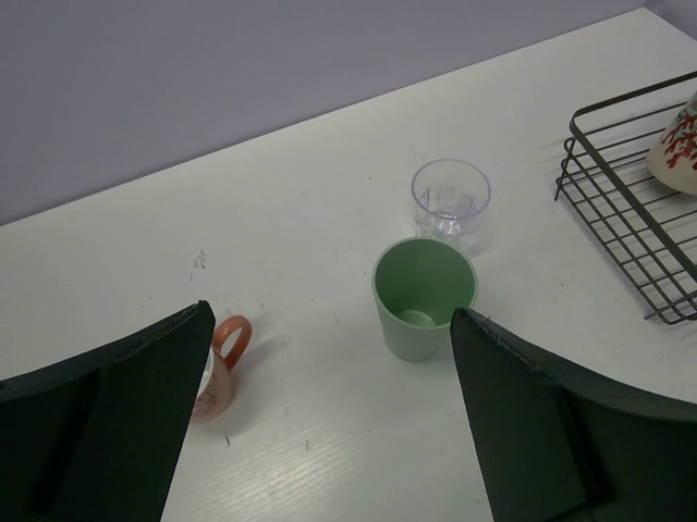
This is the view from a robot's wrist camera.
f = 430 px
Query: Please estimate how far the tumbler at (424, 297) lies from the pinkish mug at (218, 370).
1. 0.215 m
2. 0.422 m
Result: 1
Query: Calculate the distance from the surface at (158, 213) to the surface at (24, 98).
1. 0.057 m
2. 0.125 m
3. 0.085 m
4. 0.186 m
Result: 4
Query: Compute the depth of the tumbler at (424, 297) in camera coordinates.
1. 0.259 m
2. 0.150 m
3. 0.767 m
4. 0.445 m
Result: 4
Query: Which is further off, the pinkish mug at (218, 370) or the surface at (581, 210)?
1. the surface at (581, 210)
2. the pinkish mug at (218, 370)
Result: 1
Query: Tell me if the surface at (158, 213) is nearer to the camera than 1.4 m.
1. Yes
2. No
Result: 1
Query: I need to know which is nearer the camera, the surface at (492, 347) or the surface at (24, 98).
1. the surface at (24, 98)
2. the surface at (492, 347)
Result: 2
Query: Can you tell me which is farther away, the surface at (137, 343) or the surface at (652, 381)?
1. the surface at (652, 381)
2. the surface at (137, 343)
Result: 1
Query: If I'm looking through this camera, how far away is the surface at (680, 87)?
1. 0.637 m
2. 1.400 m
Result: 1
